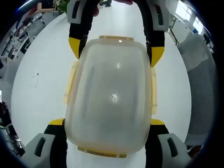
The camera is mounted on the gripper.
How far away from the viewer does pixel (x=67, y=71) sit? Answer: around 18 cm
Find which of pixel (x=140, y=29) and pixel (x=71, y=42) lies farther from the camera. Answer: pixel (x=140, y=29)
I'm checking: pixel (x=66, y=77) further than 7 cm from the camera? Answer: yes
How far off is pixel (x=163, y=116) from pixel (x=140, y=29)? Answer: around 32 cm
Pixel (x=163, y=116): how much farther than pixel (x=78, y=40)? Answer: around 4 cm
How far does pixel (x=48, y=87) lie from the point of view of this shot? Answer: around 17 cm
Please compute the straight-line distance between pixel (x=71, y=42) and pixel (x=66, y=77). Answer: around 11 cm
